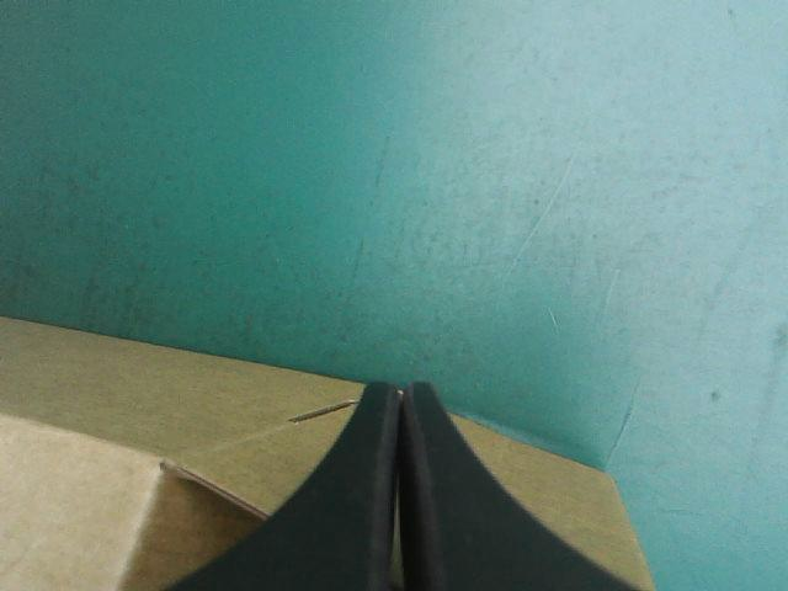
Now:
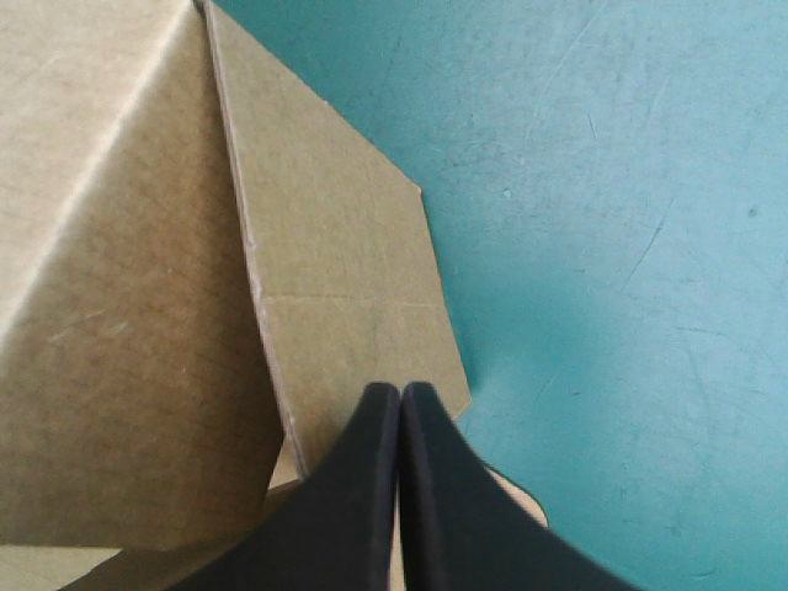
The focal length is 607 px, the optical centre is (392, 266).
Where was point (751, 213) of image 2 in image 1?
[714, 397]
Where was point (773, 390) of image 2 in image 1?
[757, 567]
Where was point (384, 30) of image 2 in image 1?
[347, 235]
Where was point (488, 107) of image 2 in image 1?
[452, 303]
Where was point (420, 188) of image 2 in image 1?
hidden
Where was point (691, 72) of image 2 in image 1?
[638, 264]
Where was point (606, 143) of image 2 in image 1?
[567, 333]
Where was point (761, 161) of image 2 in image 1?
[716, 346]
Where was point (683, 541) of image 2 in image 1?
out of view
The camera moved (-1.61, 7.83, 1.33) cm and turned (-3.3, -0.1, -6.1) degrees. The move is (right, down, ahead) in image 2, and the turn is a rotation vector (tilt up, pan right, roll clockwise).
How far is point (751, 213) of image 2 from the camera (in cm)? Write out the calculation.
In image 1: (714, 397)
Lens distortion: small
Corrected for the turn = (714, 397) rotated by (3.3, 0.1, 6.1) degrees = (698, 394)
Shift in y = 394 - 213 = 181 px
Pixels from centre = 394 - 266 = 128 px
Depth = (focal length * move down - pixels from centre * move ahead) / shift = (607 * 7.83 - 128 * 1.33) / 181 = (4752.81 - 170.24) / 181 = 4582.57 / 181 = 25.3 cm
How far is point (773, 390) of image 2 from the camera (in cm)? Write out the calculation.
In image 1: (757, 567)
Lens distortion: small
Corrected for the turn = (757, 567) rotated by (3.3, 0.1, 6.1) degrees = (717, 561)
Shift in y = 561 - 390 = 171 px
Pixels from centre = 561 - 266 = 295 px
Depth = (focal length * move down - pixels from centre * move ahead) / shift = (607 * 7.83 - 295 * 1.33) / 171 = (4752.81 - 392.35) / 171 = 4360.46 / 171 = 25.5 cm
